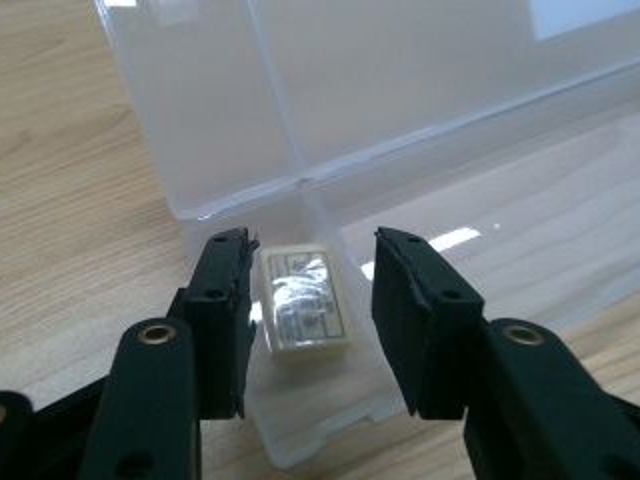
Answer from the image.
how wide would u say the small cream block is Probably around 2.0 cm.
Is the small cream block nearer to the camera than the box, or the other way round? The small cream block, it seems.
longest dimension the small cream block I'd put the small cream block at 3.1 cm.
